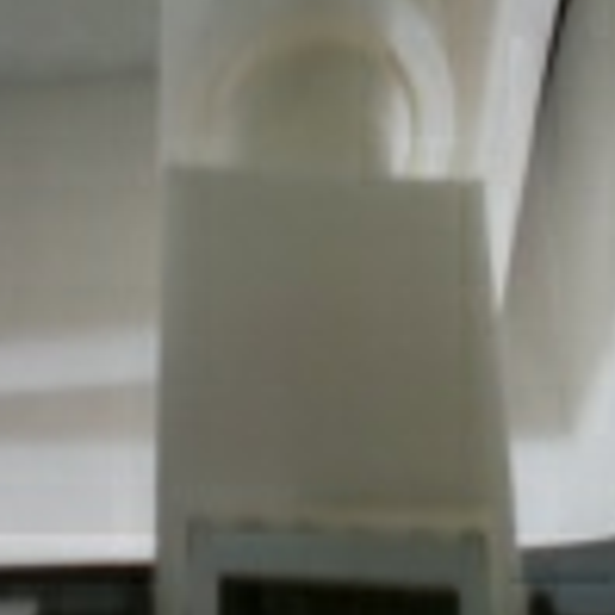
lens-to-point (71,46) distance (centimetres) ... 14
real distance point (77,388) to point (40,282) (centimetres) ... 1
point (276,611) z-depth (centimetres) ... 8
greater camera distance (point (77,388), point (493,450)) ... point (77,388)
